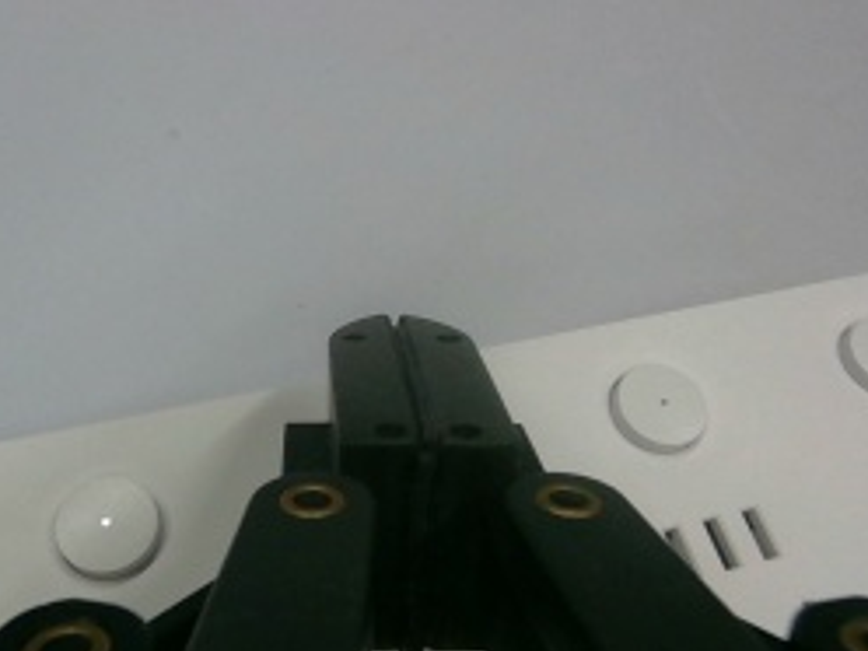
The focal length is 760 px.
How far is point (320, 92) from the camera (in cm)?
19.4
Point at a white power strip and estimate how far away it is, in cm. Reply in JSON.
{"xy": [831, 425], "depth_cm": 12.2}
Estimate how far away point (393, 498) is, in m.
0.08
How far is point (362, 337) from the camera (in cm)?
10.5
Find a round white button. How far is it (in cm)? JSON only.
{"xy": [656, 393], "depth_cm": 12.1}
